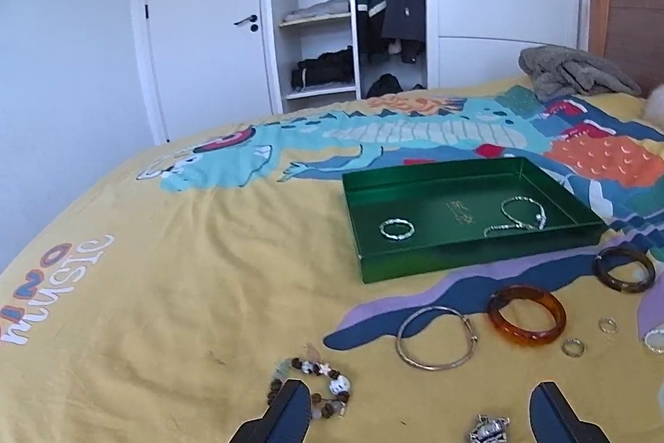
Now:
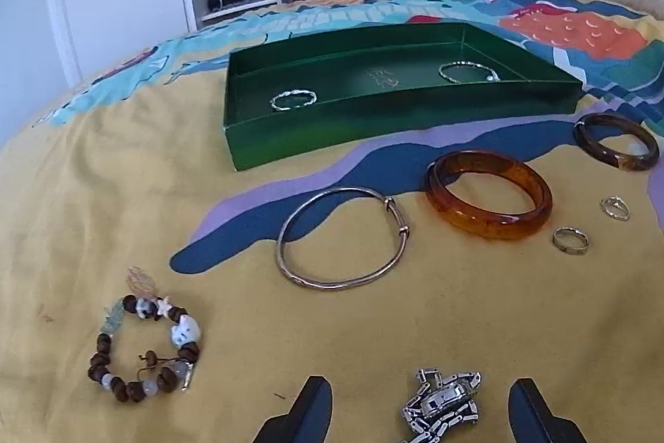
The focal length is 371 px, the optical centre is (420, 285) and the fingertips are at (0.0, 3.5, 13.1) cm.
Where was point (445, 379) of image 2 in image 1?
[491, 420]
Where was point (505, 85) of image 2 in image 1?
[546, 231]
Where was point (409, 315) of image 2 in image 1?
[473, 387]
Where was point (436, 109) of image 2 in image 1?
[497, 246]
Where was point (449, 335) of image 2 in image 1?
[494, 399]
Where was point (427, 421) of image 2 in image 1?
[479, 440]
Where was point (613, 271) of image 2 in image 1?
[597, 368]
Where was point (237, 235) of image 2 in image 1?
[369, 329]
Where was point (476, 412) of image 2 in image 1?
[505, 439]
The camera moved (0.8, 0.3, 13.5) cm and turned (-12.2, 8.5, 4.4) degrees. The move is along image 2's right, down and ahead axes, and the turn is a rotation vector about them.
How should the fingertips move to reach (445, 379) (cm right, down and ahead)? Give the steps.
Same point in image 1: (491, 420)
Lens distortion: too large to triangulate
Depth ≈ 13.8 cm
Right of the camera = (x − centre x) × depth ÷ focal length = (445 − 420) × 13.8 ÷ 371 = 0.9 cm
Down from the camera = (y − centre y) × depth ÷ focal length = (379 − 285) × 13.8 ÷ 371 = 3.5 cm
Offset = (right, down, depth) − fingertips = (0.9, 3.5, 13.8) − (0.0, 3.5, 13.1) = (0.9, 0.0, 0.7) cm
Would the fingertips close on that exact spot? maybe
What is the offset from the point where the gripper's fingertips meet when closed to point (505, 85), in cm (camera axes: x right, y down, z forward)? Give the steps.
Same point in image 1: (546, 231)
Lens distortion: too large to triangulate
Depth ≈ 25.2 cm
Right of the camera ≈ 6.6 cm
Down from the camera ≈ -15.5 cm
Offset = (right, down, depth) − fingertips = (6.6, -15.5, 25.2) − (0.0, 3.5, 13.1) = (6.6, -19.0, 12.1) cm
Would the fingertips close on that exact spot? no
